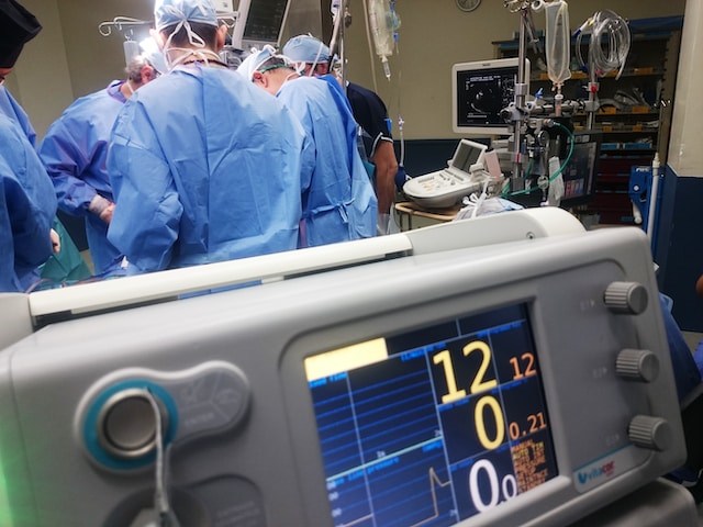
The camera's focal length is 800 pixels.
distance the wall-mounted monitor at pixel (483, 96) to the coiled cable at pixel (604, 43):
68 cm
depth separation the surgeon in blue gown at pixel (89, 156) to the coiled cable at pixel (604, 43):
62 cm
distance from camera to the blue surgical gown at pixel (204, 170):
277 cm
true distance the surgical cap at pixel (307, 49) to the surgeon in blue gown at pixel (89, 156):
117 cm
